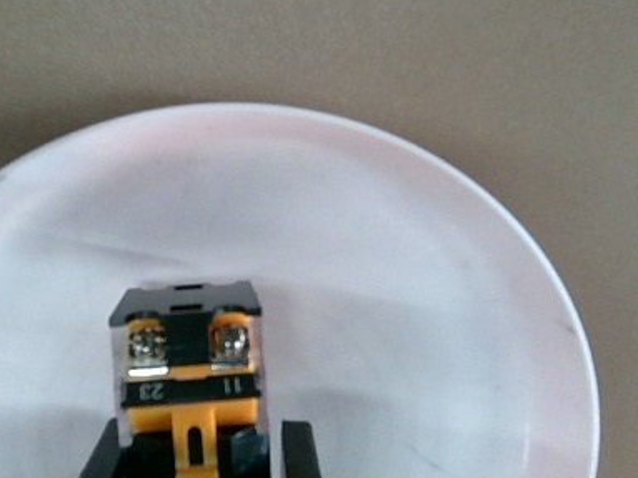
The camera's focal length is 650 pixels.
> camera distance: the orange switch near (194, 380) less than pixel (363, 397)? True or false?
True
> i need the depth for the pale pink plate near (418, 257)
0.165 m
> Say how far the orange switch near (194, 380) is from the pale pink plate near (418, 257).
0.065 m
